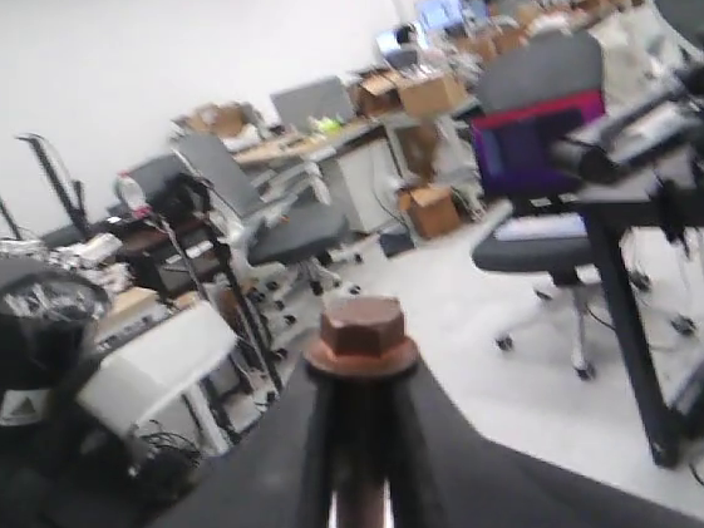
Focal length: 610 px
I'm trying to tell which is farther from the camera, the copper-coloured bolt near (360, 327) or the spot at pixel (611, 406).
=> the spot at pixel (611, 406)
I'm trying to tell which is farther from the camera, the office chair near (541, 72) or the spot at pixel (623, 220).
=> the office chair near (541, 72)
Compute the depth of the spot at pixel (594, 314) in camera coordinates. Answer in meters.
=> approx. 2.226 meters
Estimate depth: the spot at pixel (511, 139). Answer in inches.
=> approx. 84.5 inches
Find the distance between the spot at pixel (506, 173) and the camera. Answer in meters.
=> approx. 2.218 meters
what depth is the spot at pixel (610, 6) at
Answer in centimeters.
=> approx. 470.9 centimeters
